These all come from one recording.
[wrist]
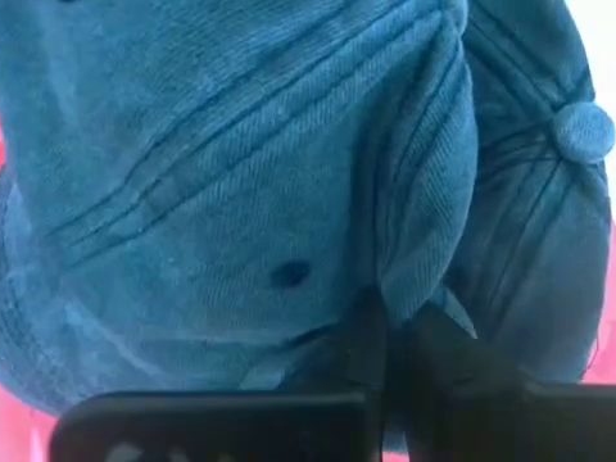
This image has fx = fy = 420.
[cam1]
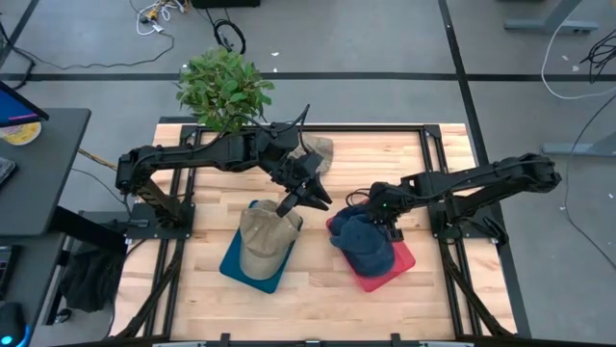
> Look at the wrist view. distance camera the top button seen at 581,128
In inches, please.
4.3 inches
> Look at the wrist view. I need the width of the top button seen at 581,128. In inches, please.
0.6 inches
